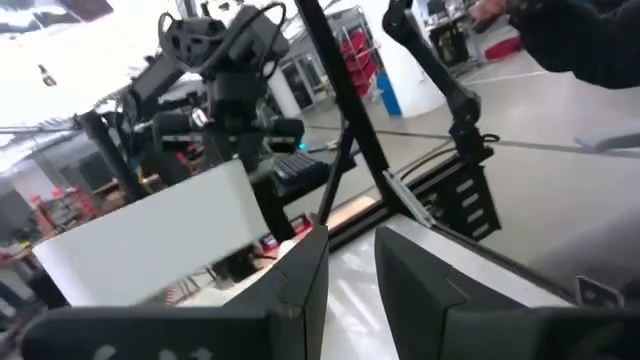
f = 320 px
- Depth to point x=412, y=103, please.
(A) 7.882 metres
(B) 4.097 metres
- (B)
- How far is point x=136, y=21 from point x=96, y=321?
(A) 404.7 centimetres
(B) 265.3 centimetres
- (A)
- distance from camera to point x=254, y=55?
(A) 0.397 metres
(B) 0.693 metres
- (A)
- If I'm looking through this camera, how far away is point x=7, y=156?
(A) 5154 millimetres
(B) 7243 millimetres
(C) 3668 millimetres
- (C)
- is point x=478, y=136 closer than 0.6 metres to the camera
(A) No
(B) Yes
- (A)
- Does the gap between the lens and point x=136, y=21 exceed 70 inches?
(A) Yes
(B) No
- (A)
